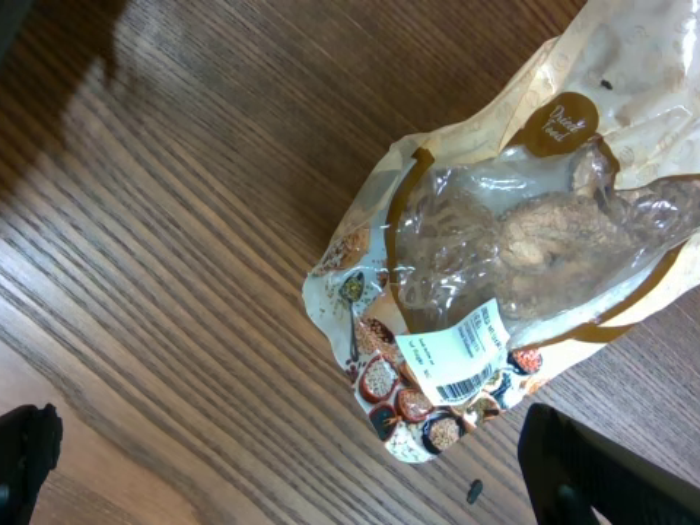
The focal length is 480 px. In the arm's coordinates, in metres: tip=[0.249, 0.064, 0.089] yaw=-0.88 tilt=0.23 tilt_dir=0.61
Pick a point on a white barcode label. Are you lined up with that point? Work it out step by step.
White barcode label: pixel (457, 355)
Where the gripper would land: (280, 288)
Error right in the image: about 0.066 m
Error up in the image: about -0.018 m
Image right, in the arm's axes = (cos(yaw), sin(yaw)) = (cos(-0.88), sin(-0.88)) = (0.637, -0.771)
Image up, in the arm's axes = (-sin(yaw), cos(yaw)) = (0.771, 0.637)
Move = error right * image right + error up * image up = 0.066 * (0.637, -0.771) + (-0.018) * (0.771, 0.637) = (0.028, -0.062) m
Target = tip + move = (0.249, 0.064) + (0.028, -0.062) = (0.277, 0.002) m
Length of the move = sqrt(0.028^2 + (-0.062)^2) = 0.068 m
Lined up (within 0.02 m)? 0.068 >= 0.02, so no
